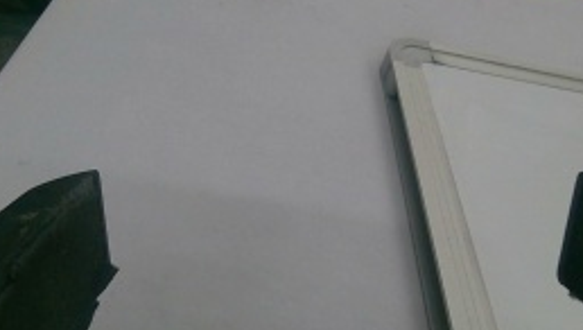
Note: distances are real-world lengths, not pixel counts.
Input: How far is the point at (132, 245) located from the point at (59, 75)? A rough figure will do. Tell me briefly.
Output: Roughly 9cm.
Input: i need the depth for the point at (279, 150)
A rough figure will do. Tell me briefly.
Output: 20cm.
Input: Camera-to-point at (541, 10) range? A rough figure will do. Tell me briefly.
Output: Close to 37cm.
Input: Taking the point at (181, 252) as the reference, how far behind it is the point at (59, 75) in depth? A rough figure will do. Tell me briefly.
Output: It's 4cm deeper.
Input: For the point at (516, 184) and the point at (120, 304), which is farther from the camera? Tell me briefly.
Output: Farther: the point at (516, 184)
